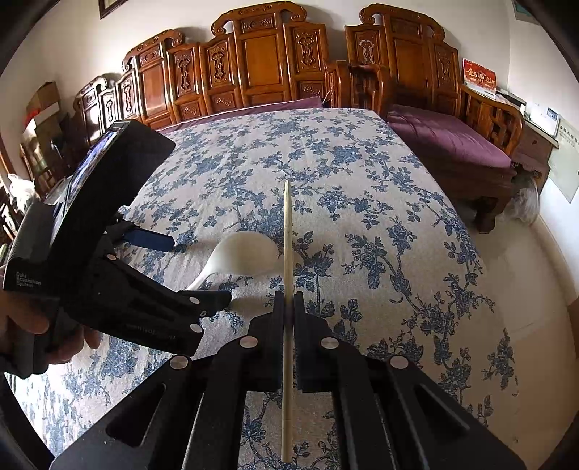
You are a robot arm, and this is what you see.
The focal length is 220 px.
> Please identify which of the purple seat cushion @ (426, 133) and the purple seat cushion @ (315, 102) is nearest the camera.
the purple seat cushion @ (426, 133)
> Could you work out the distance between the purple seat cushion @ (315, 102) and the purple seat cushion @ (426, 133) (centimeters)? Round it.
57 centimetres
